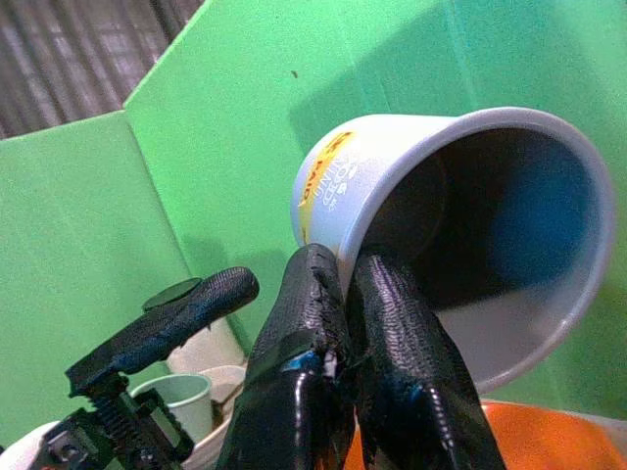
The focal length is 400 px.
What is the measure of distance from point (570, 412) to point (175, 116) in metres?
0.540

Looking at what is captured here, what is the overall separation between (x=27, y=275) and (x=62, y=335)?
0.100m

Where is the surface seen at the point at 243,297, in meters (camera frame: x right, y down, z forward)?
(-0.026, 0.025, 0.149)

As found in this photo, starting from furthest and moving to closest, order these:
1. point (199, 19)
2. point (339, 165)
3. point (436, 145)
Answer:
point (199, 19) > point (339, 165) > point (436, 145)

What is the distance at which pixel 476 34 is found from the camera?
247mm

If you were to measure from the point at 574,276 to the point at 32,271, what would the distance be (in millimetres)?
676

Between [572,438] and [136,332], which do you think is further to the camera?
[572,438]

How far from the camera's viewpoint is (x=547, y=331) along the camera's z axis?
0.345 feet

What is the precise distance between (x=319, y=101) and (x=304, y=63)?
0.036m

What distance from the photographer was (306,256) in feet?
0.274

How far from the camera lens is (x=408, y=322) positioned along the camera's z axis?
66mm

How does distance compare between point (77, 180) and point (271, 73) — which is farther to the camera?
point (77, 180)

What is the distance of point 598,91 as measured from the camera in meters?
0.217

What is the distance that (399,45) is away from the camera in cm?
28.4

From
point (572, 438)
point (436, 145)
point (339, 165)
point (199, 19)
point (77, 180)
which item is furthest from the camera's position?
point (77, 180)

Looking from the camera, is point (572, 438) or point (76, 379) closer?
point (76, 379)

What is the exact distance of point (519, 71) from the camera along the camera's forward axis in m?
0.239

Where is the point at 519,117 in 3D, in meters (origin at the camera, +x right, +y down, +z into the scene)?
(0.042, -0.023, 0.081)

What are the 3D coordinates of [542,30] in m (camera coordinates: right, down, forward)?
(0.129, -0.113, 0.224)

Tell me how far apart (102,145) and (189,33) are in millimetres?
295

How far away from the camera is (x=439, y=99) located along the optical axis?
278mm

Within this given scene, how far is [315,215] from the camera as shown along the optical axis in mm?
120

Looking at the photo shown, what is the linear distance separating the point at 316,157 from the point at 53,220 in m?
0.604
